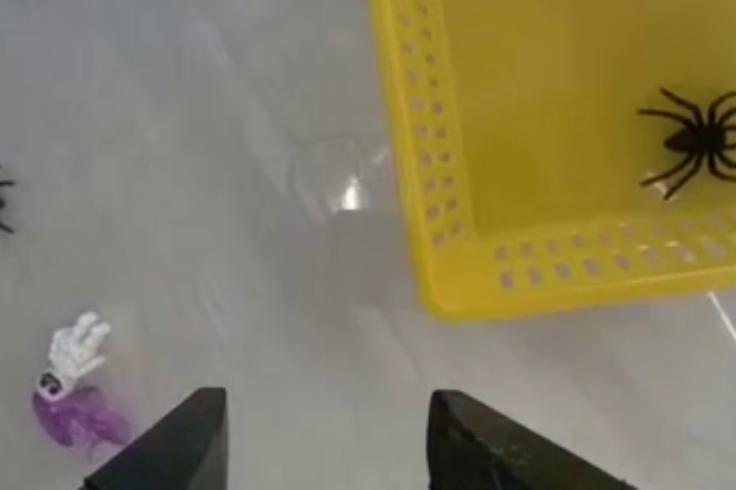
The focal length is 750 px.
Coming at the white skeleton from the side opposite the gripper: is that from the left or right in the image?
left
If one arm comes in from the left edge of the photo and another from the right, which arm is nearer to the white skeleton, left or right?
left
